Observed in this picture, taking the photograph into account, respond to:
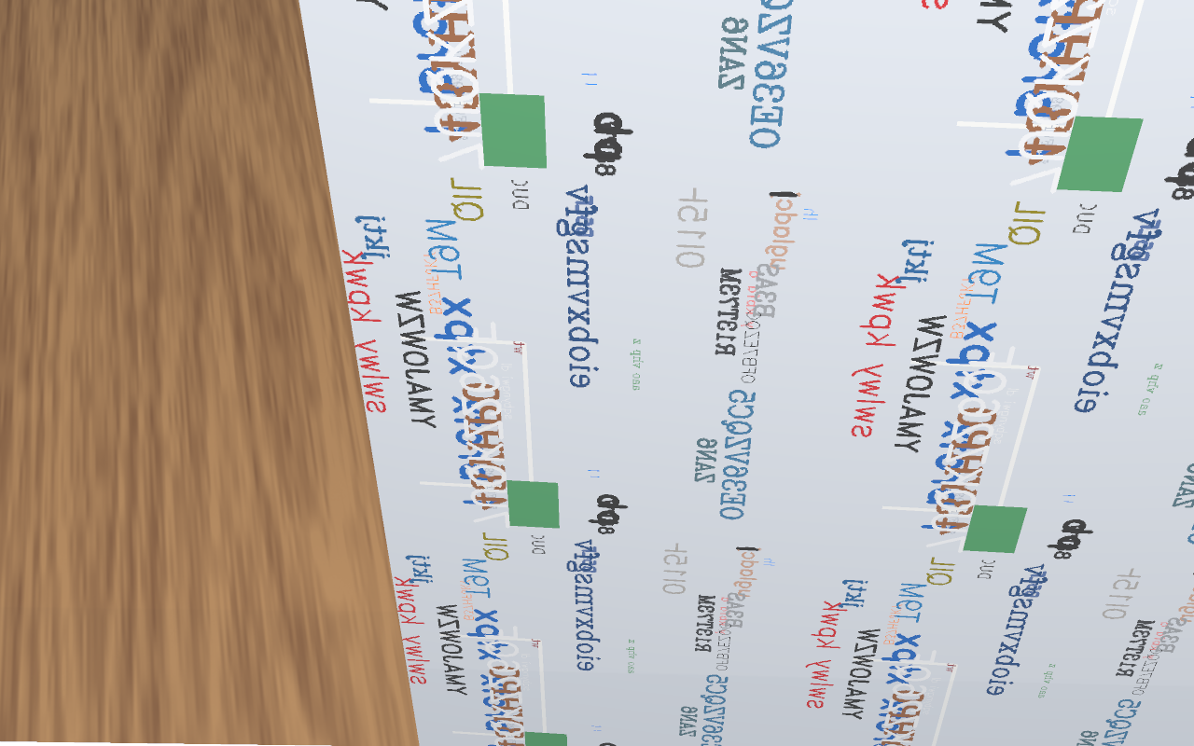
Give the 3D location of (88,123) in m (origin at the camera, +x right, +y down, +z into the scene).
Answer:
(-0.215, -0.105, 0.649)

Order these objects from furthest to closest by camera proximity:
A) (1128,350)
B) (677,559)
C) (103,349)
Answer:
(103,349) → (677,559) → (1128,350)

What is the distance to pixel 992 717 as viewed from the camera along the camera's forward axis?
0.334 m

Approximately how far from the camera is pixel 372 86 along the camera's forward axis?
0.751ft

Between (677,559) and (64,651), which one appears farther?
(64,651)

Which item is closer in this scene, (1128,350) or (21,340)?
(1128,350)

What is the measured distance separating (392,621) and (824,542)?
0.205 metres

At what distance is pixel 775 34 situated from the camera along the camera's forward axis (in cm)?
21.7

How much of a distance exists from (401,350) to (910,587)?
0.113 meters

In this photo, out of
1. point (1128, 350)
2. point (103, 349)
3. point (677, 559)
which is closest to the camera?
point (1128, 350)

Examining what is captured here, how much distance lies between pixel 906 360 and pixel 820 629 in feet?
0.257

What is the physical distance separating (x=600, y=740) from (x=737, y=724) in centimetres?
3.2

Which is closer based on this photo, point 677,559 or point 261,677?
point 677,559

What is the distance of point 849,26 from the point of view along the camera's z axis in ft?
0.708

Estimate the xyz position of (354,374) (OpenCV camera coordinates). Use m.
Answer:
(-0.086, 0.000, 0.542)

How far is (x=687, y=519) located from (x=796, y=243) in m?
0.071

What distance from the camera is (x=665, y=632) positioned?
0.321 meters

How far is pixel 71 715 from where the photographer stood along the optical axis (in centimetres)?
44.4

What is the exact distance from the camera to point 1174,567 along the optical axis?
29.3 cm

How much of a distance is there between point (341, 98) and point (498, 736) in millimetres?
176

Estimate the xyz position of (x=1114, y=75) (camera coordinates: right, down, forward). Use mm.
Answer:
(73, -42, 218)

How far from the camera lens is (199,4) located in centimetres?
71.5

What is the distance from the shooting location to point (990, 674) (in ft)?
1.058
